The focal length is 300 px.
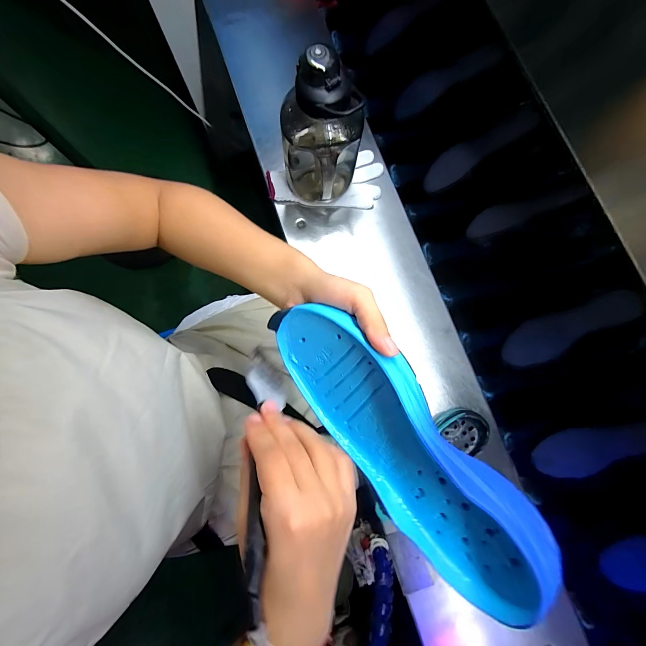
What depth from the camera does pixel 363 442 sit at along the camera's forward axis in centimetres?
26.1

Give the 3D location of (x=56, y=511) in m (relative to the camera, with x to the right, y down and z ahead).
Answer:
(-0.134, 0.095, 0.153)

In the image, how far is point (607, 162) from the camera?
0.611 metres

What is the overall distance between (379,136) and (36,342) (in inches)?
28.77

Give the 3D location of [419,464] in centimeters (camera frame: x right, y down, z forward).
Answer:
(7.3, 10.7, 23.1)

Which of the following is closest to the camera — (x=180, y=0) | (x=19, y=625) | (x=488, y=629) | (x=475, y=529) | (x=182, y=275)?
(x=19, y=625)

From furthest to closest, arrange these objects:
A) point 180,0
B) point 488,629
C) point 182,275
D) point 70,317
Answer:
point 182,275
point 180,0
point 488,629
point 70,317

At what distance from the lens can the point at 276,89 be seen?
0.638 meters

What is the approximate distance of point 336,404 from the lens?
27.1 centimetres

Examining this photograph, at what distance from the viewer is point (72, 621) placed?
6.18 inches

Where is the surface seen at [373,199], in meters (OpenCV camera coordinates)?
(0.098, -0.240, 0.595)

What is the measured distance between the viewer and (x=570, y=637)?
0.471m

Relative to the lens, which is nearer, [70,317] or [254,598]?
[254,598]

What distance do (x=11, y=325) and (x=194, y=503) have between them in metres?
0.198

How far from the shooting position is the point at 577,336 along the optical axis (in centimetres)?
54.2

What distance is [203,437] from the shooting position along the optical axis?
0.959ft

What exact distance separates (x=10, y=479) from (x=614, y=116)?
94.1cm

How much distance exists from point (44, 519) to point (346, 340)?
0.648 feet

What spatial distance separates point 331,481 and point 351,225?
19.41 inches

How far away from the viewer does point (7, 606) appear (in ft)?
0.434

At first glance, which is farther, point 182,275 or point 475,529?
point 182,275

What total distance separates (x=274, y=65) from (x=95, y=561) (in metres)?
0.842

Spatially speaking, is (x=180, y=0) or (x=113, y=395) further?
(x=180, y=0)
